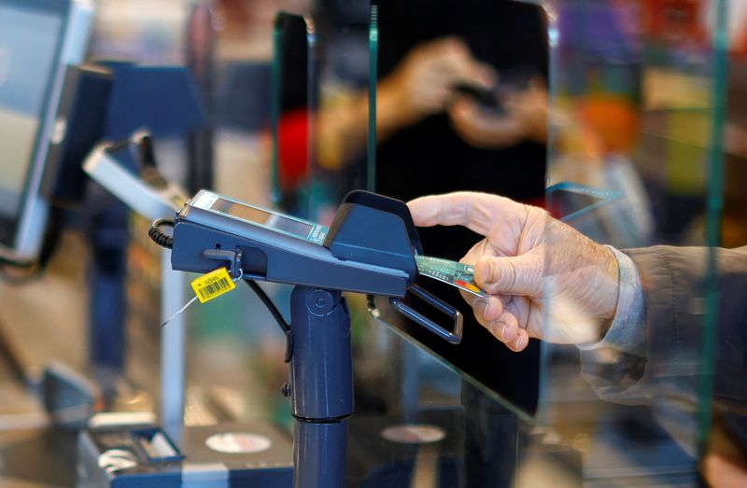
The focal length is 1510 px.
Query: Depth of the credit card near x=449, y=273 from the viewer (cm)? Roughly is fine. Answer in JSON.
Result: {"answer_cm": 122}
